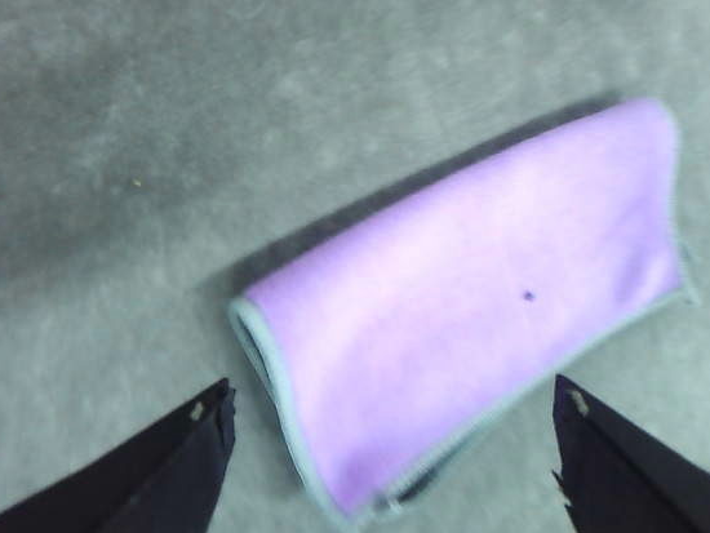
The photo places point (648, 314) at a depth of 13.6 inches.
Point (253, 57) and point (127, 452) sit about 6.5 inches from each other.
The distance of point (678, 343) from point (200, 489) is about 13.5 inches.
The Euclidean distance from point (407, 109) to point (25, 30) measures 5.6 inches.
Along the camera's viewing axis, point (127, 452) is 3.8 inches out.
Point (407, 109) lies at roughly 10.1 inches from the camera.
From where the picture was taken, point (200, 489) is about 4.2 inches away.
